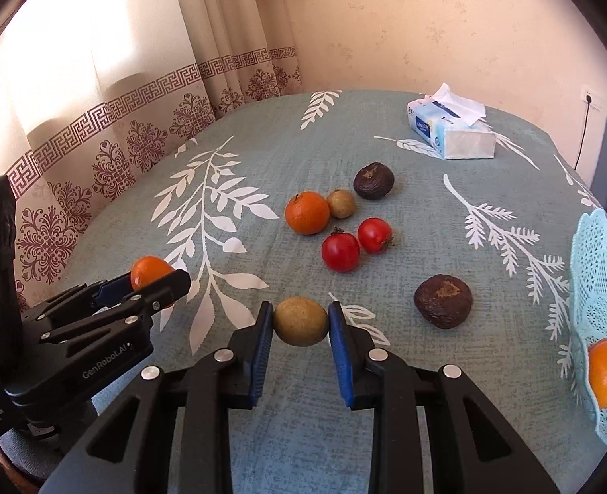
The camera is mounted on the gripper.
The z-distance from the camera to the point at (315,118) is 40.3 centimeters.
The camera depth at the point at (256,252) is 21.2 centimeters.
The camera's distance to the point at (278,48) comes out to 79.9 centimeters.
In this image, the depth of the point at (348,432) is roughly 10.6 centimeters.
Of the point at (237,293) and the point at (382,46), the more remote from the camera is the point at (382,46).
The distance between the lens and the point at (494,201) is 20.1 centimeters.
